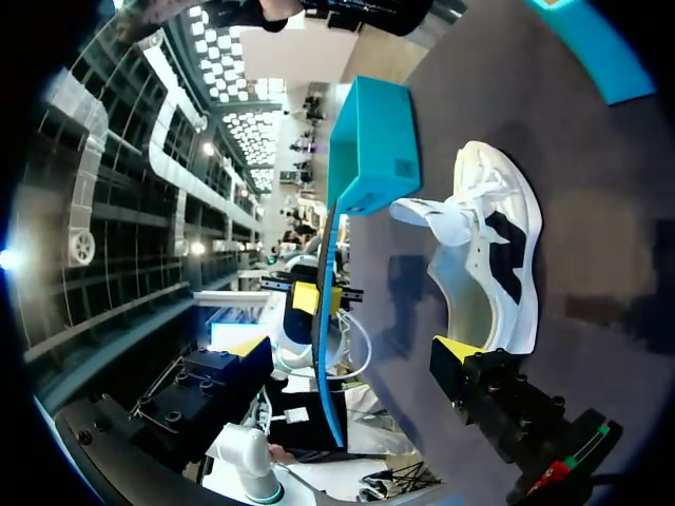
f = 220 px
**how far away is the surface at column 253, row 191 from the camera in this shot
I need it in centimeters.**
Approx. 762.9 cm

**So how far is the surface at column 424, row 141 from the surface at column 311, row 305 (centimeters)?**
Approx. 41.6 cm

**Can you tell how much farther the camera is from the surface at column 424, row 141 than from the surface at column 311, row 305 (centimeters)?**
Approx. 21.9 cm

